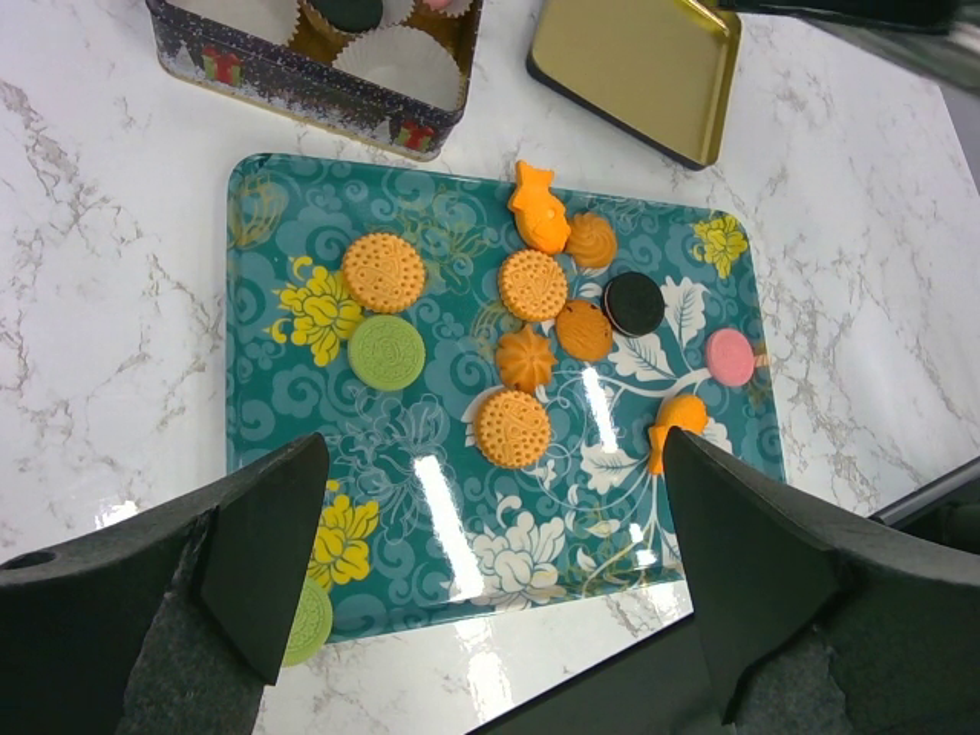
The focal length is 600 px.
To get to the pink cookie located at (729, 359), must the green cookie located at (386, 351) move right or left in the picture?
right
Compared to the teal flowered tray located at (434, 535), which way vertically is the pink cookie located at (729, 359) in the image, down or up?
up
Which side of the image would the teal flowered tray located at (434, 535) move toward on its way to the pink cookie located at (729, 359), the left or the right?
right
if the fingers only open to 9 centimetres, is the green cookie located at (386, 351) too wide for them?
no
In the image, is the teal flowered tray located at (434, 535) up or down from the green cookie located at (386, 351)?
down
